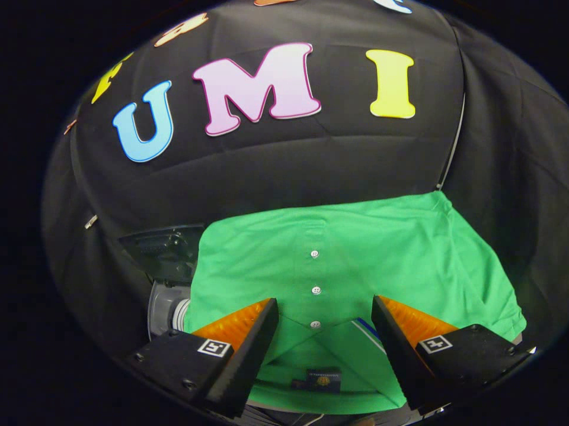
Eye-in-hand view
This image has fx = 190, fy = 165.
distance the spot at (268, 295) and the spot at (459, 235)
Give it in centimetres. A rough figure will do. 25
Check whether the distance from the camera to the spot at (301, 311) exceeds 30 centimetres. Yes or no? no
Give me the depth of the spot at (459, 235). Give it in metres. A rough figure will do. 0.17
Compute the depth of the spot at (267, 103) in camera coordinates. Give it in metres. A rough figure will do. 0.48
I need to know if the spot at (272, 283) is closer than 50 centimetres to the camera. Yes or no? yes
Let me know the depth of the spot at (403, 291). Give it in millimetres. 148
